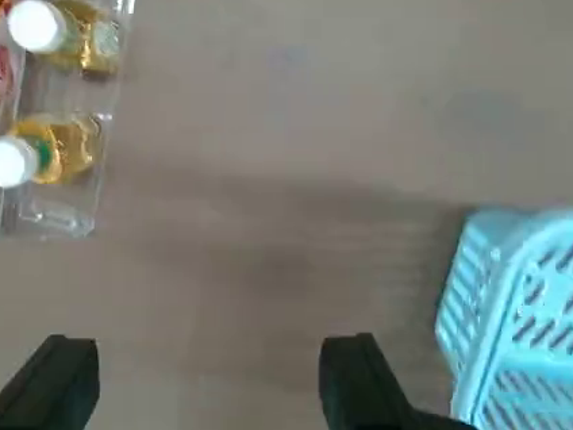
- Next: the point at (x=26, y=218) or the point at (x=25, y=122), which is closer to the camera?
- That's the point at (x=25, y=122).
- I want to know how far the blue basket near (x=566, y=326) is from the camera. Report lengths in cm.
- Its depth is about 63.9 cm.
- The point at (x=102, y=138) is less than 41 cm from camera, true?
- no
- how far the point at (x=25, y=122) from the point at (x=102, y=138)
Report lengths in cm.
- Best guess: 10.8 cm.
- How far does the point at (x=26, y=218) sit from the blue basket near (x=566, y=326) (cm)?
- About 63.7 cm.
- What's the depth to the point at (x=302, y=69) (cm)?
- I'd estimate 55.8 cm.
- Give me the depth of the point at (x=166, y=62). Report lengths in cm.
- I'd say 54.9 cm.
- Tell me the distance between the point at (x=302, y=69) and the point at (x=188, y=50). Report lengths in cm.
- Somewhere around 12.4 cm.
